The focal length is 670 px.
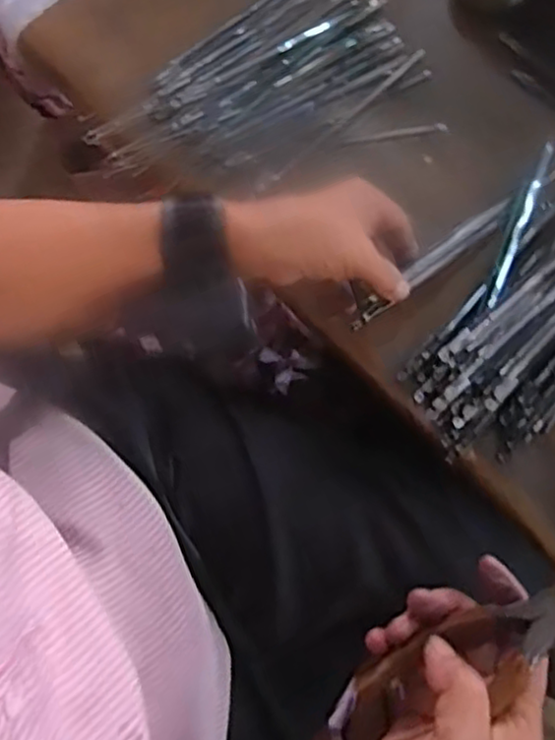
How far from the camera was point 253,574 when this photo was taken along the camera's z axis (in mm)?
491

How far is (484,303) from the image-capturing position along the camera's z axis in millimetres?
460

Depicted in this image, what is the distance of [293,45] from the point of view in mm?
495

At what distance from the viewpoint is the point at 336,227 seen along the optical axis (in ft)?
1.272

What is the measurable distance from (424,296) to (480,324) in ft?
0.137

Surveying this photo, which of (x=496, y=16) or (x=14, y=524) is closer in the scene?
(x=14, y=524)

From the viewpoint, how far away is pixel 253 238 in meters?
0.378

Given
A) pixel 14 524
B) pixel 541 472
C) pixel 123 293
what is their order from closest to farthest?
pixel 14 524 → pixel 123 293 → pixel 541 472

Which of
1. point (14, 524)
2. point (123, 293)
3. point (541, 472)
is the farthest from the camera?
point (541, 472)

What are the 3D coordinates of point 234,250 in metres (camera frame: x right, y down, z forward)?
(-0.024, -0.072, 0.379)

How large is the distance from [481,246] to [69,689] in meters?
0.346

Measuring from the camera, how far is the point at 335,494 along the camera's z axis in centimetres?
50.3

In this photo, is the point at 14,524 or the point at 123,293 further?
the point at 123,293

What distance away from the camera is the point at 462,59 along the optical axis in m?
0.503

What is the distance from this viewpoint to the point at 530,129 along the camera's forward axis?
49.1 centimetres

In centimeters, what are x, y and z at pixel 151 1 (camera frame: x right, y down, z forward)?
(-10.9, -31.5, 51.6)

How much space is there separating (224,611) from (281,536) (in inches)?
2.22

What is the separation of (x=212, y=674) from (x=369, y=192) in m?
0.315

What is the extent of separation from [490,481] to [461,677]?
16.3cm

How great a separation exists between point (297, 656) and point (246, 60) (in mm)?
423

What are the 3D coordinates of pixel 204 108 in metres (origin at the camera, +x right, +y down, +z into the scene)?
(-0.058, -0.205, 0.490)

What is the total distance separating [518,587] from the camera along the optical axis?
370 millimetres
